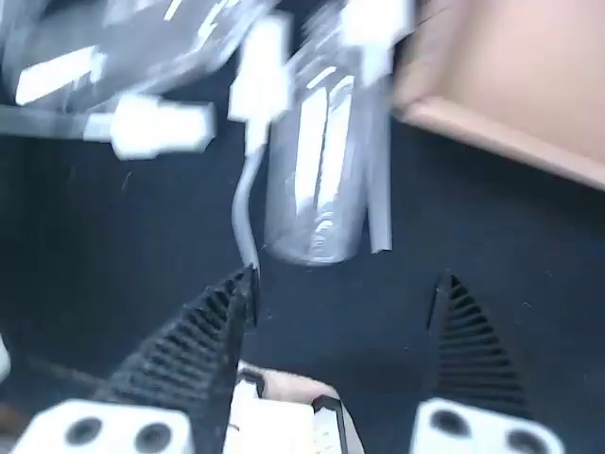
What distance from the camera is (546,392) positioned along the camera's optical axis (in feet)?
0.907

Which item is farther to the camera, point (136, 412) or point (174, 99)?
point (174, 99)

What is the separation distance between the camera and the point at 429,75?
173 mm

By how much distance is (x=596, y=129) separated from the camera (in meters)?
0.207

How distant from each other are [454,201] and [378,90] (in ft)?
0.243

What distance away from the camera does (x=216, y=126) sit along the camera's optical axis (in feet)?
0.695

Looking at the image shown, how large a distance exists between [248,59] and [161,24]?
39 mm

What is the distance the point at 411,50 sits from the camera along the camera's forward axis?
19.4 centimetres

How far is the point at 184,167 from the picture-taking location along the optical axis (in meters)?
0.222

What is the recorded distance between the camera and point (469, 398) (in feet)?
0.269

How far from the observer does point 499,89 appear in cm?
20.2

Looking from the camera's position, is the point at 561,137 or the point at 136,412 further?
the point at 561,137

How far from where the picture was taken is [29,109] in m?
0.211

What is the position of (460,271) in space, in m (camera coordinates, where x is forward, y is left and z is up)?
(0.246, -0.093, -0.028)

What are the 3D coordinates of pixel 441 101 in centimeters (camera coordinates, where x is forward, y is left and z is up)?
(15.9, -5.3, 4.4)

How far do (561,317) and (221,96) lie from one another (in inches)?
9.03

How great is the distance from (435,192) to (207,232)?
124 mm

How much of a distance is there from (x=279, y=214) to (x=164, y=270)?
0.076 m

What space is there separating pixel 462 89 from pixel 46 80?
0.643 feet

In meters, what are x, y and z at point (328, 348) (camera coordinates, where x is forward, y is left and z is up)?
(0.270, -0.020, -0.080)

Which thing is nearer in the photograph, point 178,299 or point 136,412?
point 136,412
